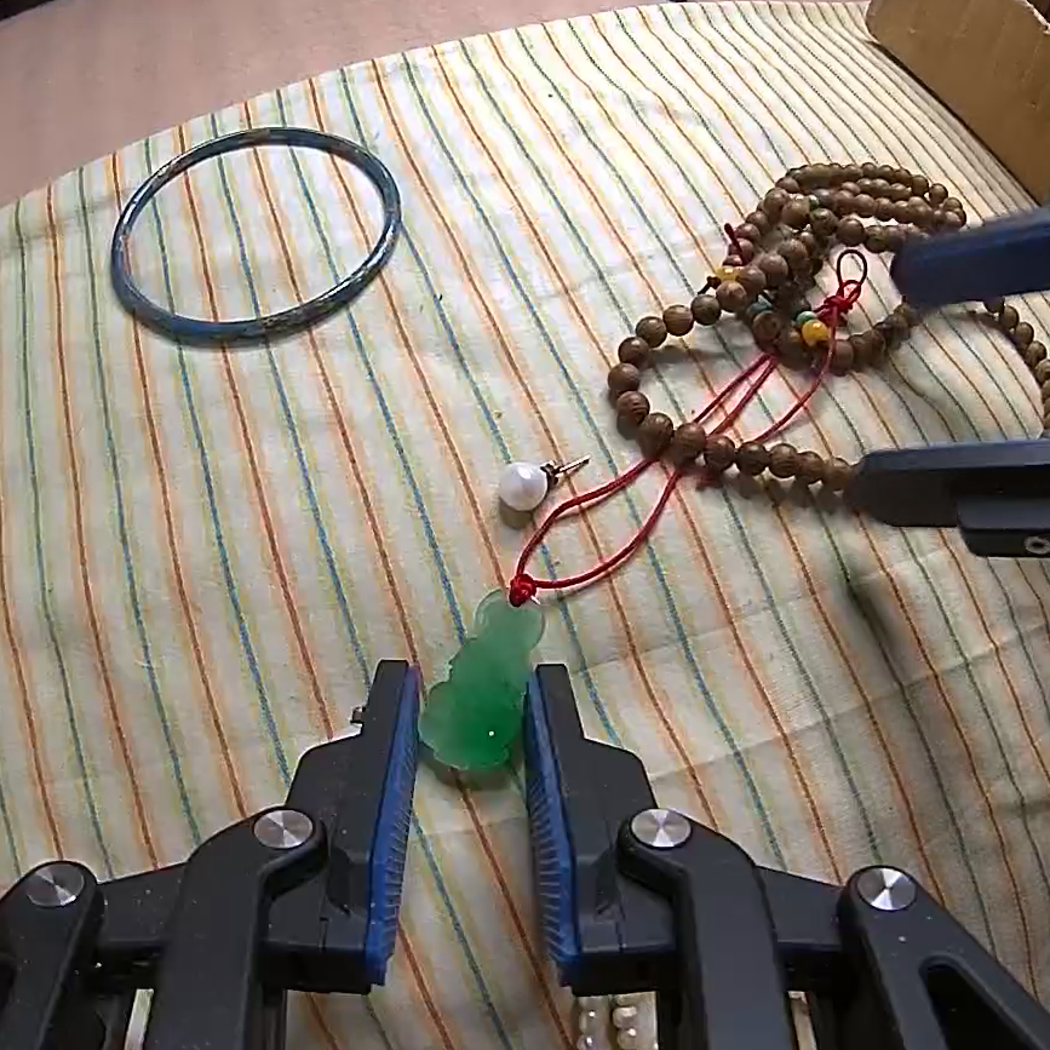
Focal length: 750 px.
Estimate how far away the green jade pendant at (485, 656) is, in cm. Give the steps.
True size ≈ 3.1 cm
Edge pixels: (460, 773), (500, 592)
Size in the image = √((500 - 460)² + (773 - 592)²) = 185 px
Depth = focal length × true size / size in the image = 750 × 3.1 / 185 = 12.6 cm
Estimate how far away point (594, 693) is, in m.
0.124
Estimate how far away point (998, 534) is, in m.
0.096
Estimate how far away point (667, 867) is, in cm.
7.2
